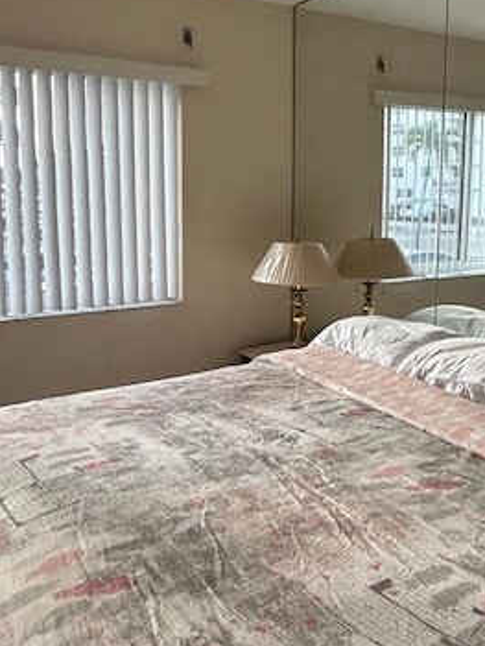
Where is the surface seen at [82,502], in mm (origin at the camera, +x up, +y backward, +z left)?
(-377, -1420, 344)

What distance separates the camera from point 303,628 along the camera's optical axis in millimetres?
1045

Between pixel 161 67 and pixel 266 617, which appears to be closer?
pixel 266 617

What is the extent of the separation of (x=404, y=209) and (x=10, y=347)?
6.26 feet

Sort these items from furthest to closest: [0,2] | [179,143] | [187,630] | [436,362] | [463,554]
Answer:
1. [179,143]
2. [0,2]
3. [436,362]
4. [463,554]
5. [187,630]

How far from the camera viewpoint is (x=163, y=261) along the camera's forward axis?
3233mm

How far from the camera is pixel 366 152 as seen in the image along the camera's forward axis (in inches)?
120

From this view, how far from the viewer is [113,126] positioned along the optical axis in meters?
2.94

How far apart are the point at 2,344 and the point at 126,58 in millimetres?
1426

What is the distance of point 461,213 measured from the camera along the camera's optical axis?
102 inches

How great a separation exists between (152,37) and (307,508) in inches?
94.6

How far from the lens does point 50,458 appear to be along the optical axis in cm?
163

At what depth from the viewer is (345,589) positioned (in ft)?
3.74

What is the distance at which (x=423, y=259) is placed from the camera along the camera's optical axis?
2.81 meters

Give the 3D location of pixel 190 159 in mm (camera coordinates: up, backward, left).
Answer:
(845, -3145, 256)

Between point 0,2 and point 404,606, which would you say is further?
point 0,2

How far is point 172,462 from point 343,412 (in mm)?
613

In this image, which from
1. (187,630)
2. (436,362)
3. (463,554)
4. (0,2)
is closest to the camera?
(187,630)

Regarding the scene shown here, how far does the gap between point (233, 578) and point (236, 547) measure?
96 millimetres

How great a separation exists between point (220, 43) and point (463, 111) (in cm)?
131

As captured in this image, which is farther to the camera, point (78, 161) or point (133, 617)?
point (78, 161)

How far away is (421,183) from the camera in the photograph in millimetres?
2764

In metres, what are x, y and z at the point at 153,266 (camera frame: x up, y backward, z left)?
(0.31, -3.22, 0.44)
